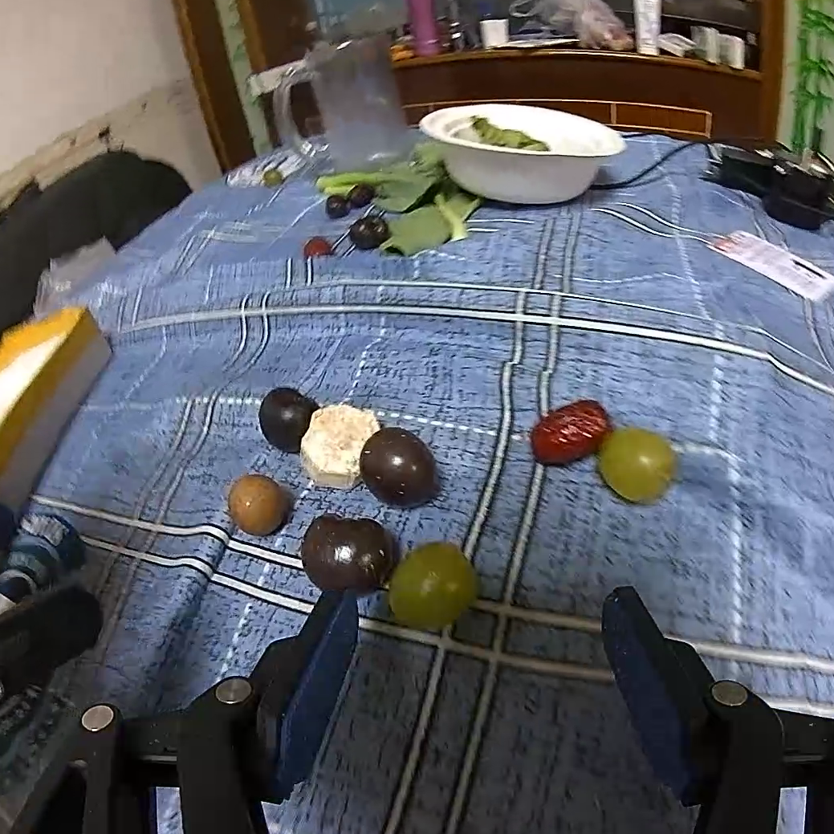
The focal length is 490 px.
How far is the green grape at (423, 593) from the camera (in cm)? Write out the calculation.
Actual size ≈ 2.8 cm
Edge pixels: (395, 620), (465, 554)
Size in the image = sqrt((465 - 395)^2 + (620 - 554)^2) = 96 px
Depth = focal length * actual size / size in the image = 490 * 2.8 / 96 = 14.3 cm
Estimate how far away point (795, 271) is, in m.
0.256
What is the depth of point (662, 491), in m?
0.156
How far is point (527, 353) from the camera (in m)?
0.210
